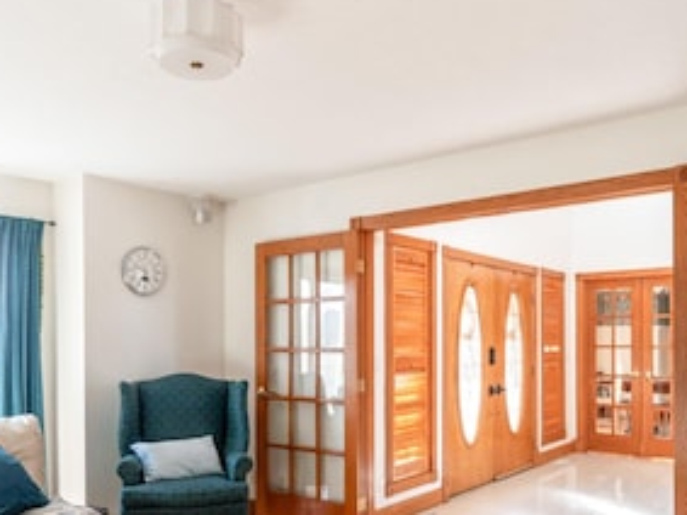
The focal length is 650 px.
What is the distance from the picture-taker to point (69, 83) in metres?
2.86

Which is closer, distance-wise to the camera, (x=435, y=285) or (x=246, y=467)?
(x=246, y=467)

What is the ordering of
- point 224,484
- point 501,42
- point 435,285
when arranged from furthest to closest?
point 435,285 > point 224,484 > point 501,42

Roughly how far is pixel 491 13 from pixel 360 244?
2171mm

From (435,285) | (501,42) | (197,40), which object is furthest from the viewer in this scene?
(435,285)

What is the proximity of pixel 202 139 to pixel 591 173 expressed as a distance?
6.70ft

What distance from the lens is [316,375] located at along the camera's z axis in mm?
4511

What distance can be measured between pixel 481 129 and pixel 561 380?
4.65 m

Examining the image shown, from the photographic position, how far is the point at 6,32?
2.41m

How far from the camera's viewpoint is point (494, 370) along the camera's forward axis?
5.96m

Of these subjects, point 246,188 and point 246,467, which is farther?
point 246,188

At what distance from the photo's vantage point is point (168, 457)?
3.75 metres

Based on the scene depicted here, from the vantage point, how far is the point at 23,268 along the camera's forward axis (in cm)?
422

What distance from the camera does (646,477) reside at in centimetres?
609

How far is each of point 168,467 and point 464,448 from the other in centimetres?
276

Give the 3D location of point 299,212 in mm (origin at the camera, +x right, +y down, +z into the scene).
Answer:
(-323, -289, 4723)

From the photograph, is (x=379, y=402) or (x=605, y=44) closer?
(x=605, y=44)

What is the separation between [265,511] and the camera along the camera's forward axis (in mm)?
4552

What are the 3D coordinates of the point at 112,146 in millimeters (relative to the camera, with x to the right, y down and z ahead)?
(-1312, -599, 3739)

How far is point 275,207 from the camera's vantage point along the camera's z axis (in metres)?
4.88

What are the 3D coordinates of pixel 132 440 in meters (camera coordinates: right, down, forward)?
(-1.33, 1.16, 3.89)

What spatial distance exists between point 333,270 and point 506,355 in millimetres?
2471

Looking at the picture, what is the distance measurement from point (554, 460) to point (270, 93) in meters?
5.50
